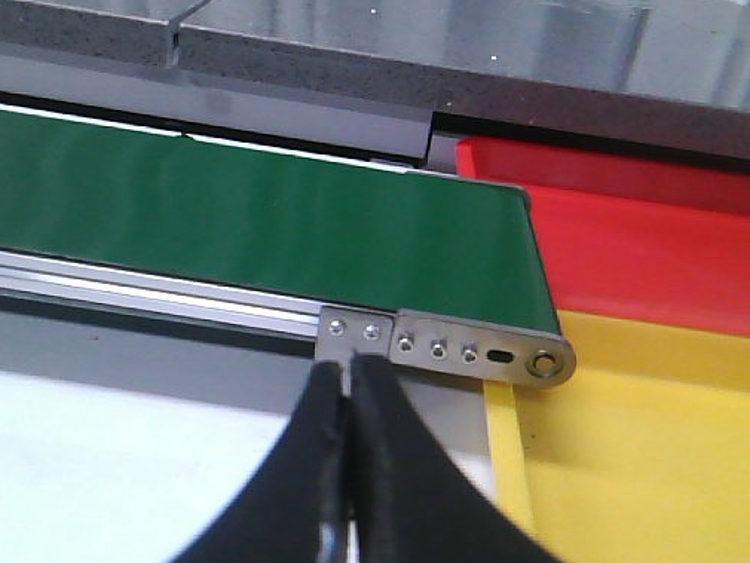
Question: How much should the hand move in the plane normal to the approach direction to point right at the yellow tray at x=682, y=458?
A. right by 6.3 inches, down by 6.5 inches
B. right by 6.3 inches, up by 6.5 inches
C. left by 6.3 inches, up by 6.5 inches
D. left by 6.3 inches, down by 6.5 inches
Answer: A

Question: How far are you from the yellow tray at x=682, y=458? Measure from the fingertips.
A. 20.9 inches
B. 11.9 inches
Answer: B

